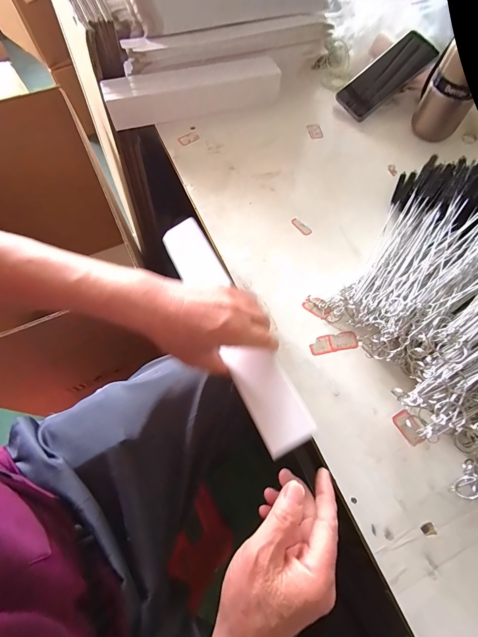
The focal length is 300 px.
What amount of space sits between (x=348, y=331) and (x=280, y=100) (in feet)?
1.571

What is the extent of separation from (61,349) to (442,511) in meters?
0.646

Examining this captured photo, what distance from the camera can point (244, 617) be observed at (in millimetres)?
222

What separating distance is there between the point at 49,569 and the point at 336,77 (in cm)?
83.3

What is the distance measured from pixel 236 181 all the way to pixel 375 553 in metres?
0.511

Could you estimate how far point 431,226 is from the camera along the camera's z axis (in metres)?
0.396

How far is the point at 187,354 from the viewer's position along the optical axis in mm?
298

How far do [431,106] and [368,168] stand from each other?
139 mm

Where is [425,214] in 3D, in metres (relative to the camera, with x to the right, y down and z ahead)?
(0.258, -0.144, 0.414)

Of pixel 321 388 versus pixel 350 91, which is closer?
pixel 321 388

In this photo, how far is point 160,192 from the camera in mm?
774

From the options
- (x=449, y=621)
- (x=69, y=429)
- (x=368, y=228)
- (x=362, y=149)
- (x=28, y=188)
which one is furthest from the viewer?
(x=28, y=188)

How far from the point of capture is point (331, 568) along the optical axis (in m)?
0.234

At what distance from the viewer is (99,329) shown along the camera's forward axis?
61.2 centimetres

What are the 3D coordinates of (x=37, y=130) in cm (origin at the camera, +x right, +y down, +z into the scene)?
(-52.1, -48.6, 77.4)

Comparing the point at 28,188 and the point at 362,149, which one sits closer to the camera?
the point at 362,149

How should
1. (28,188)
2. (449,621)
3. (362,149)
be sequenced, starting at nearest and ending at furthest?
(449,621) < (362,149) < (28,188)

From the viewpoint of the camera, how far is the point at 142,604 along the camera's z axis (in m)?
0.324

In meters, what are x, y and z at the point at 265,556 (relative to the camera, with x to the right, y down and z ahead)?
(0.021, 0.187, 0.235)

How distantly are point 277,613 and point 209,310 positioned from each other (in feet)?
0.788

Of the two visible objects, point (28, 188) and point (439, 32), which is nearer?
point (439, 32)

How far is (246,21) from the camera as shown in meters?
0.511

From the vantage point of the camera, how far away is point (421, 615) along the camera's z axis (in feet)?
0.903
